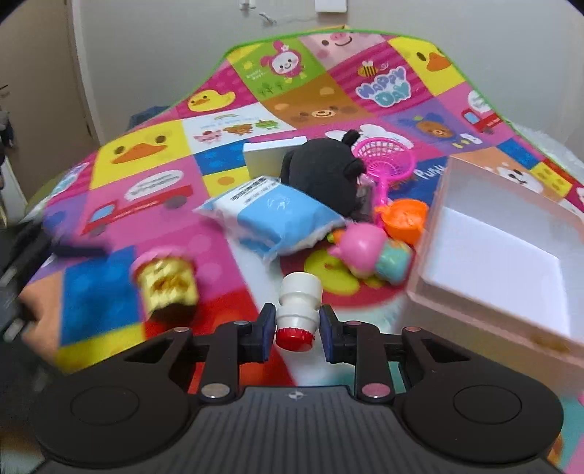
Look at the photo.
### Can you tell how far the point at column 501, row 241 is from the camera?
24.7 cm

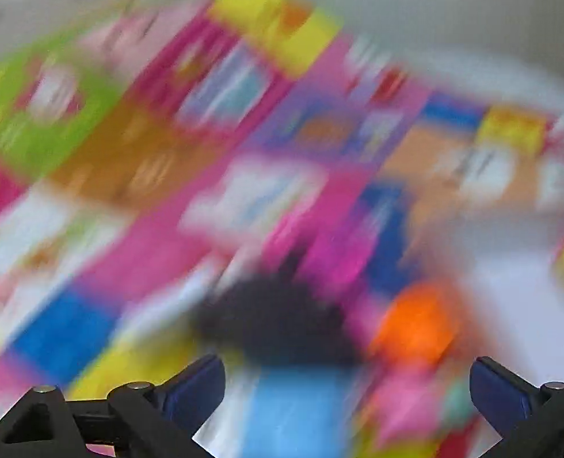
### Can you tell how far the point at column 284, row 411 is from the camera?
21.3 cm

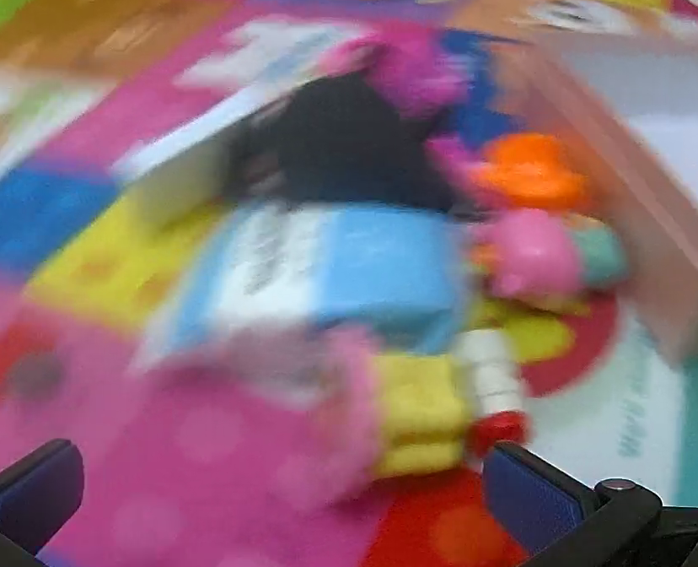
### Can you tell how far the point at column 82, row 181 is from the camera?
35.0 cm

